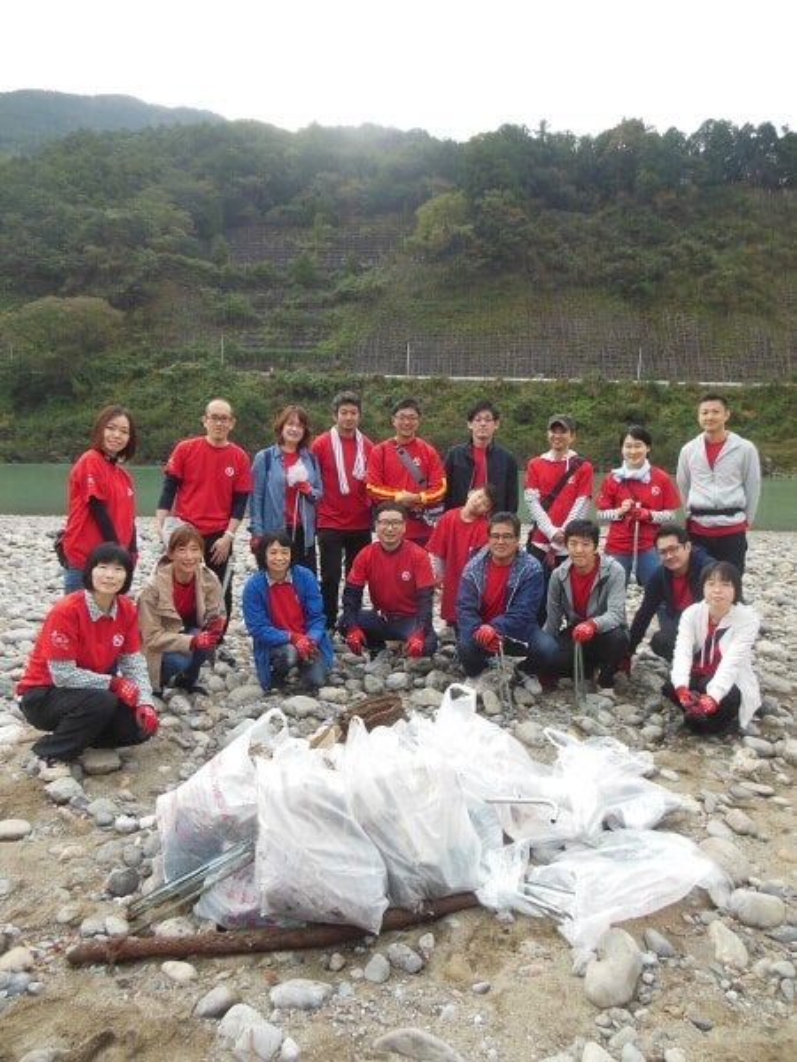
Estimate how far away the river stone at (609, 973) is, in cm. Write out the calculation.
Edge pixels: (614, 928), (614, 1007)
Actual span ≈ 27.4 cm
Span in pixels = 1007 − 928 = 79 px
Focal length ≈ 820 px
Depth = focal length × actual span / span in pixels = 820 × 27.4 / 79 = 284.4 cm
